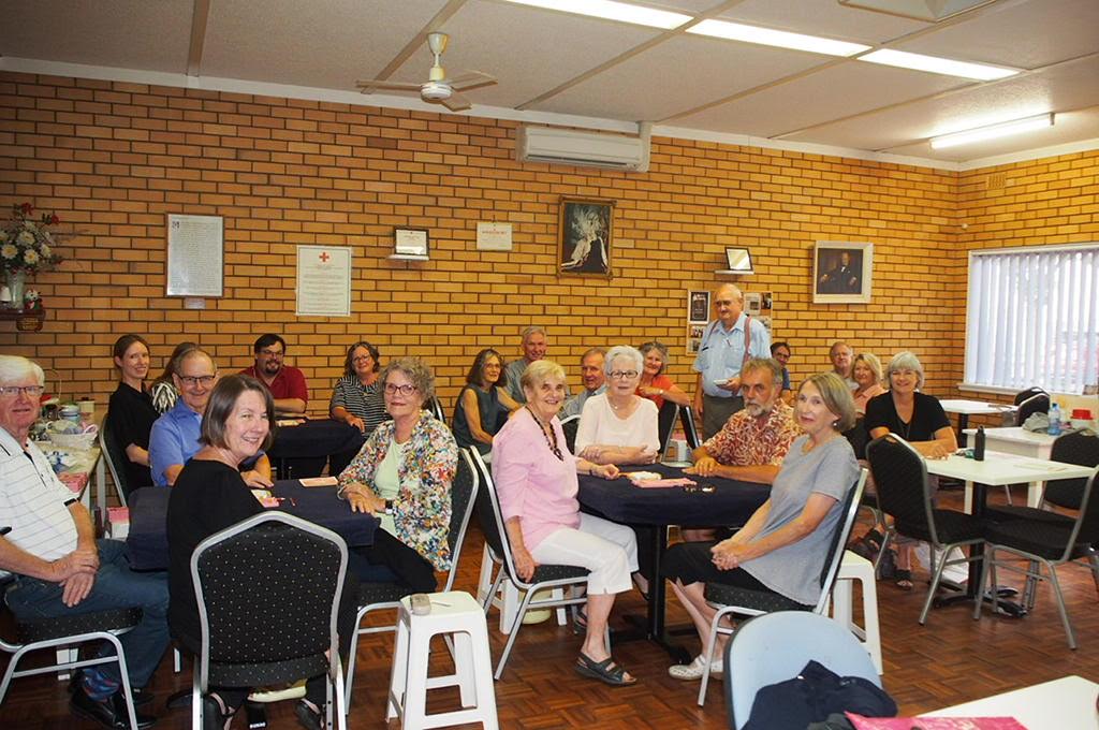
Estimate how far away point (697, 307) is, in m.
8.023
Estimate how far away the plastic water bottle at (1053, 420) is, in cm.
635.2
